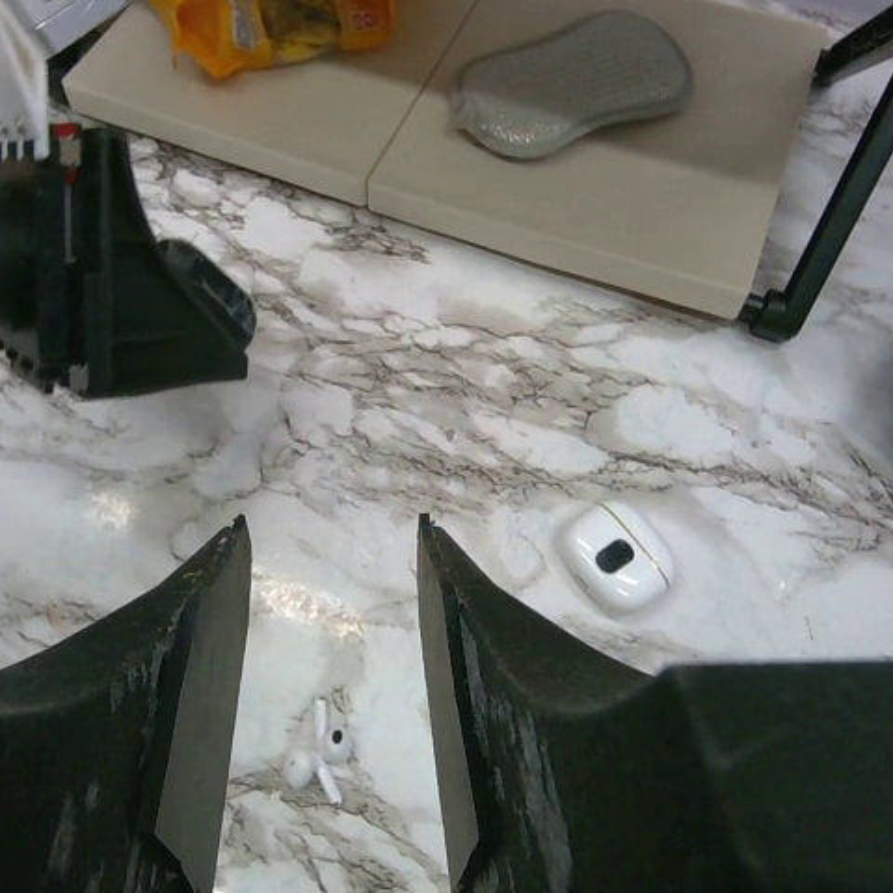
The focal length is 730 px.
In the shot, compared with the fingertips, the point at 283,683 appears lower.
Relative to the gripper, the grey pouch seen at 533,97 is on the right.
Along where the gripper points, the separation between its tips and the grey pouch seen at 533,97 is 0.373 m.
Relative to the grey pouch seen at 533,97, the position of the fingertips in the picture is lower.
